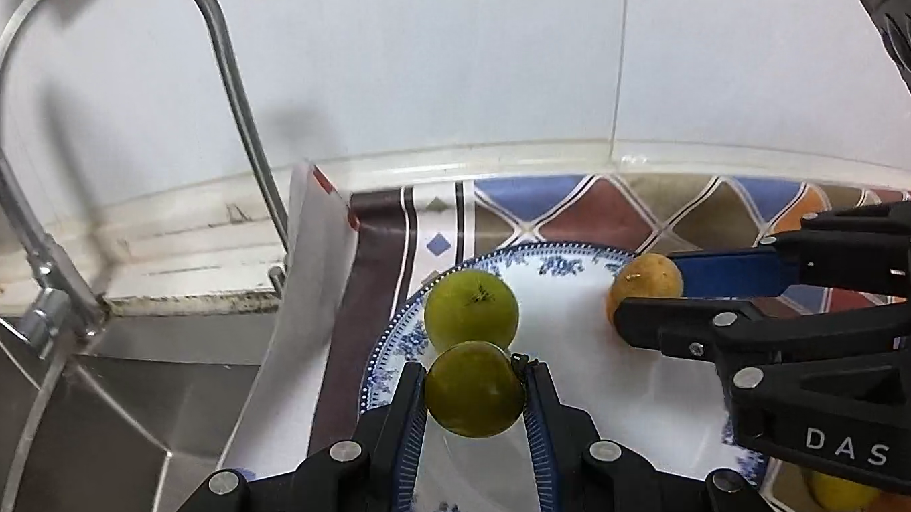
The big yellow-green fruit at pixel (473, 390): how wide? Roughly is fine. Probably around 25 mm.
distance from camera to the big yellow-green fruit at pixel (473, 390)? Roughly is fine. I'd say 100 mm.
